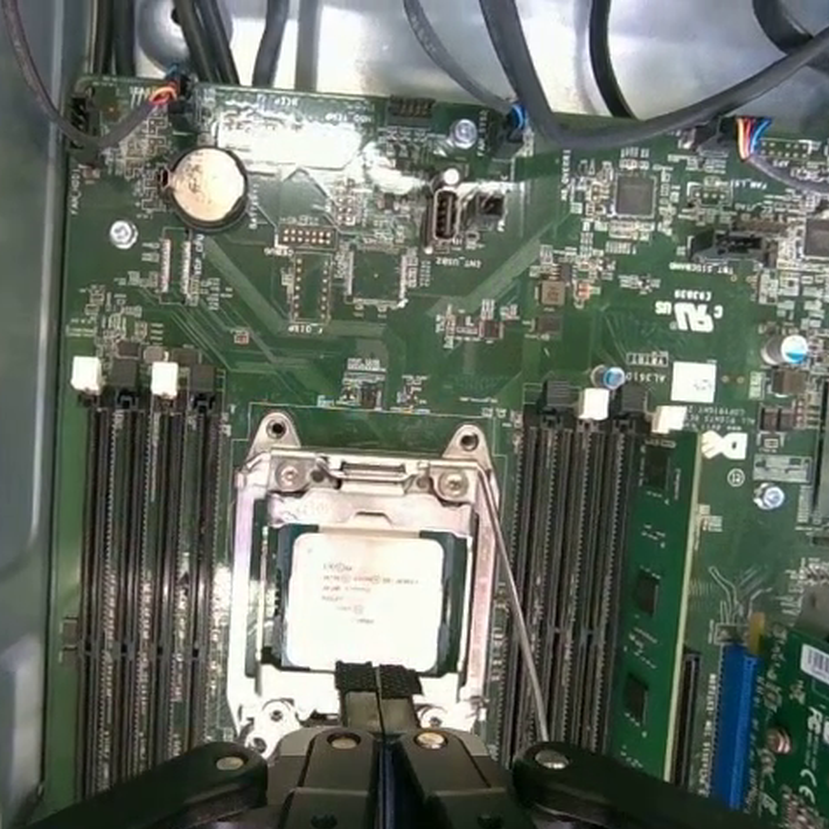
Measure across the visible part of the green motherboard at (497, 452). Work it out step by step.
Real size ≈ 22.8 cm
Edges: (59, 446), (819, 457)
Size in pixels = √((819 - 59)² + (457 - 446)²) = 760 px
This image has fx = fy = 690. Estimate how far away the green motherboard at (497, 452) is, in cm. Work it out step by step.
Depth = focal length × real size / size in pixels = 690 × 22.8 / 760 = 20.7 cm
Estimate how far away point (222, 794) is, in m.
0.098
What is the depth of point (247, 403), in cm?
20.2
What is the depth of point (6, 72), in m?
0.159
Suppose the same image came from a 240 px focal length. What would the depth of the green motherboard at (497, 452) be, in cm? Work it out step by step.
Depth = focal length × real size / size in pixels = 240 × 22.8 / 760 = 7.2 cm
